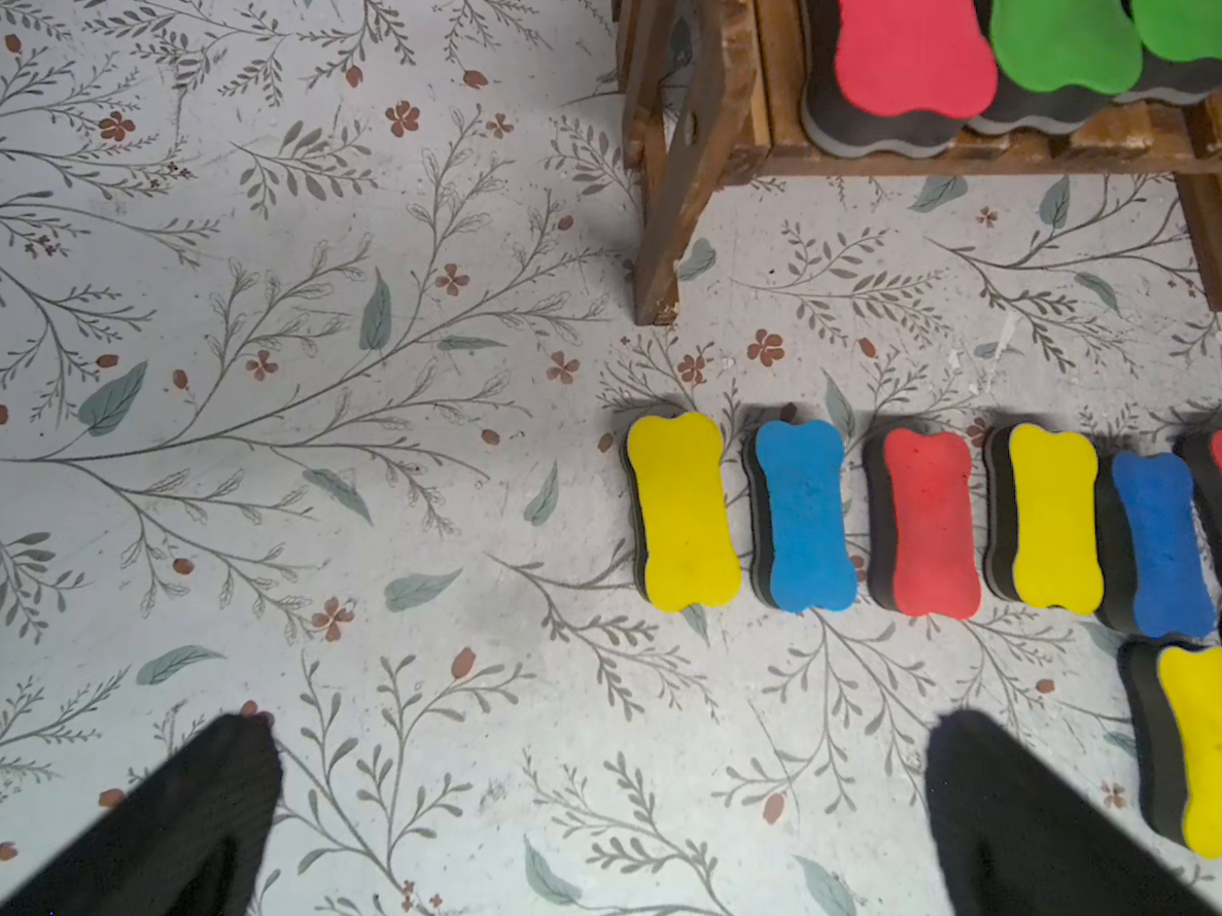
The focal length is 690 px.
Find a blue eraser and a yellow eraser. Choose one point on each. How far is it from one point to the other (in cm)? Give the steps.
Blue eraser: at (807, 572), depth ≈ 27.4 cm
Yellow eraser: at (669, 444), depth ≈ 28.0 cm
Offset in the image plane ≈ 7.1 cm
Depth offset = 28.0 - 27.4 = 0.6 cm
Total distance = √(offset in the image plane² + depth offset²) = √(7.1² + 0.6²) = 7.1 cm
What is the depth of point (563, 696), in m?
0.274
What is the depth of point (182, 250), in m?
0.304
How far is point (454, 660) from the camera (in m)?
0.274
